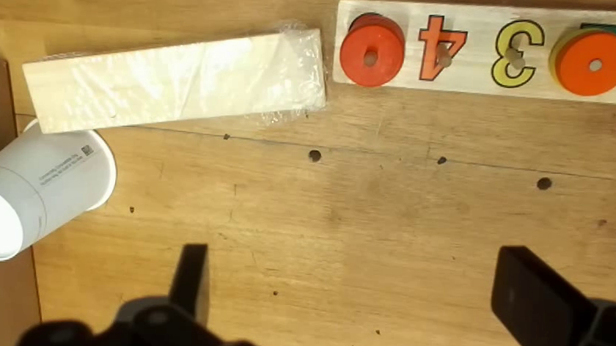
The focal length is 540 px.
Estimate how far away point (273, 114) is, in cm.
39.8
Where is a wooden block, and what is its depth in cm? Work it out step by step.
Position in the image: (499, 45)
Opposite edges: (524, 96), (528, 8)
Span in the image = sqrt((528 - 524)**2 + (96 - 8)**2) = 88 px
Real span ~ 5.3 cm
Depth = focal length * real span / span in the image = 540 * 5.3 / 88 = 32.5 cm
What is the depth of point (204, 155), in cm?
42.6
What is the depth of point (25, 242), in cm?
36.7
